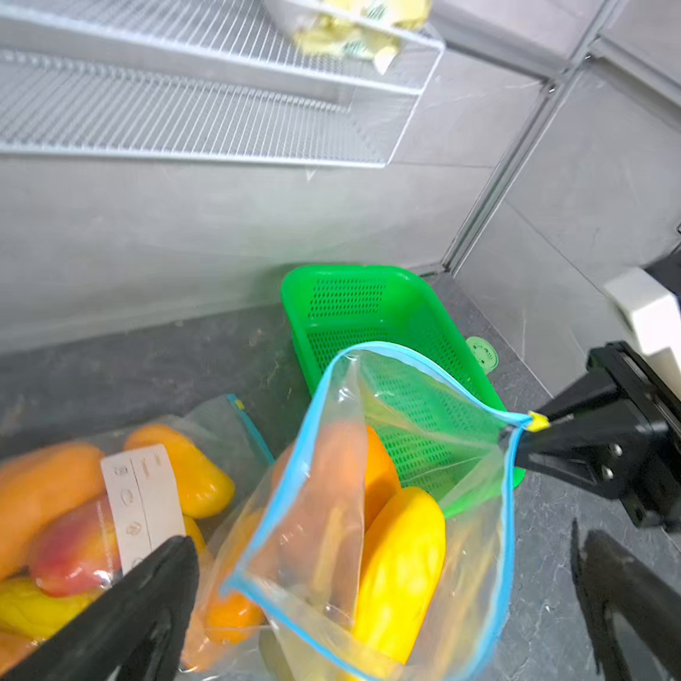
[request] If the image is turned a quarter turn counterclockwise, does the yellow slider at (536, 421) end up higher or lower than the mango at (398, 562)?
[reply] higher
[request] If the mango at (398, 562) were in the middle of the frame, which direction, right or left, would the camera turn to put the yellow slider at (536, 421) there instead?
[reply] right
